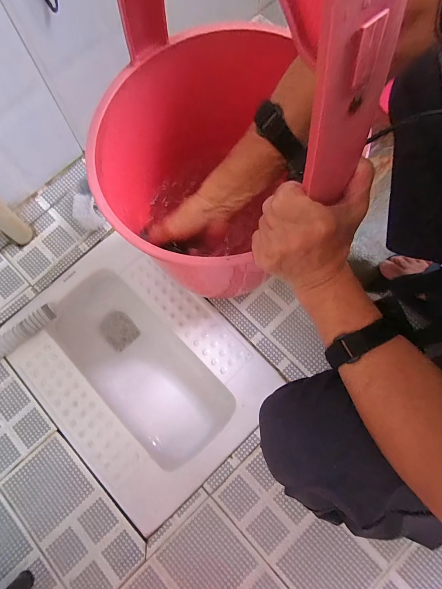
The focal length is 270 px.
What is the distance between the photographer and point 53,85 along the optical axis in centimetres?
55.3

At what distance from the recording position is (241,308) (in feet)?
1.975

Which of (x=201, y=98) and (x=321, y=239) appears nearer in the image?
(x=321, y=239)

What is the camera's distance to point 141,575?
0.423 meters

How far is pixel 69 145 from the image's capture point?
0.643m

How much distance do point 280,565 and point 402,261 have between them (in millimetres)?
627

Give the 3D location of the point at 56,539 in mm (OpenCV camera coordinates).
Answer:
(-309, 459, 432)

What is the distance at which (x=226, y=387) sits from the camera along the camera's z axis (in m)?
0.558

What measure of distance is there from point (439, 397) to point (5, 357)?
71.7 centimetres

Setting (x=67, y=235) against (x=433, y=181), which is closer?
(x=433, y=181)

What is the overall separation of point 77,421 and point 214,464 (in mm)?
290

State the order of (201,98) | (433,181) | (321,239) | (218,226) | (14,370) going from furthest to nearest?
(14,370)
(201,98)
(433,181)
(218,226)
(321,239)

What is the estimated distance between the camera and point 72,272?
0.623m

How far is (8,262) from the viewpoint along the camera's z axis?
1.989 ft

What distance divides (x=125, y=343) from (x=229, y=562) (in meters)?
0.520

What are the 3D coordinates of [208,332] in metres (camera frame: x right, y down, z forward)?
(-0.032, 0.088, 0.592)

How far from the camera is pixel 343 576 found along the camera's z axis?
0.439 metres

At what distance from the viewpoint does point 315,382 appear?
12.72 inches

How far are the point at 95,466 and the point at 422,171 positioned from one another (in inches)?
28.85

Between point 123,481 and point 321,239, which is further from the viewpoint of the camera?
point 123,481

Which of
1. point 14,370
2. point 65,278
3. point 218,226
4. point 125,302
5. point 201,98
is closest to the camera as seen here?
point 218,226

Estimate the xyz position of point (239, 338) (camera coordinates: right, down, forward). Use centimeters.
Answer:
(3.6, 10.1, 58.9)

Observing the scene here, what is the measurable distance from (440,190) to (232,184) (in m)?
0.292
